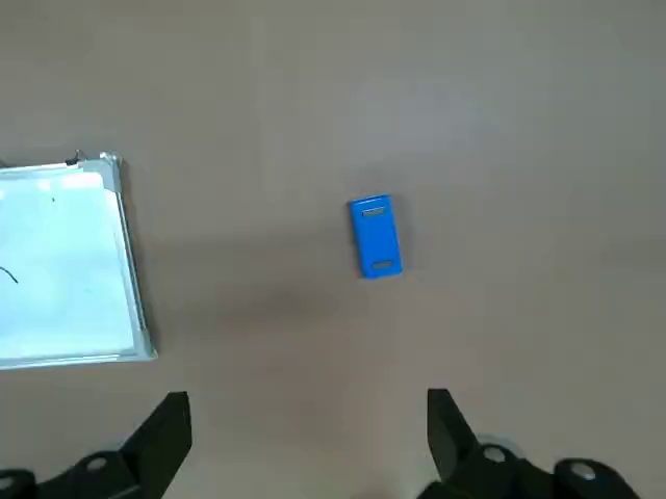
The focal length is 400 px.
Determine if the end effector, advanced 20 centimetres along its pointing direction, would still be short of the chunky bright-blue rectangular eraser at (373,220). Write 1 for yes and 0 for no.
1
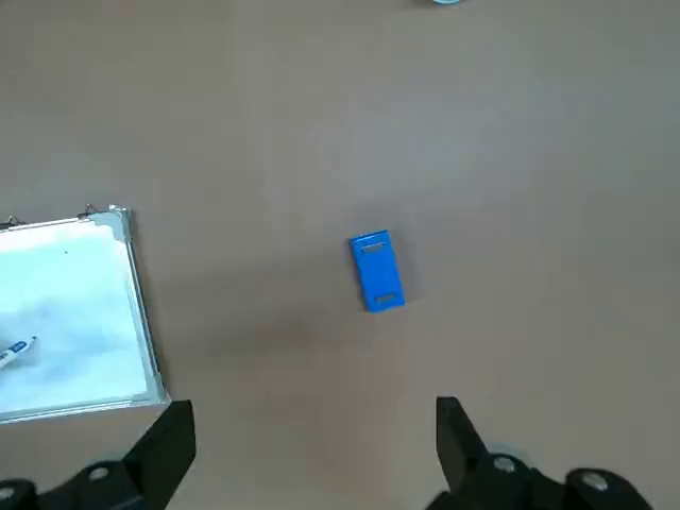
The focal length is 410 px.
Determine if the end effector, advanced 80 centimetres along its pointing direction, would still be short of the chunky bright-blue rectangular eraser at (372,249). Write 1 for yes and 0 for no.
0
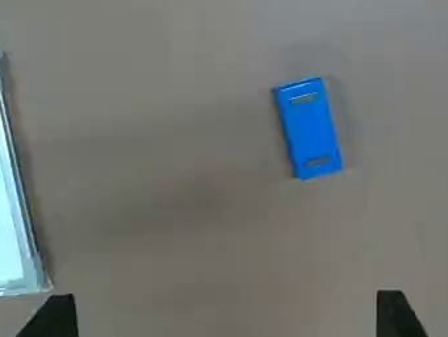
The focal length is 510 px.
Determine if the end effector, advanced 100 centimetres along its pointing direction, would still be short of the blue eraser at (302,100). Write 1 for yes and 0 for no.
0
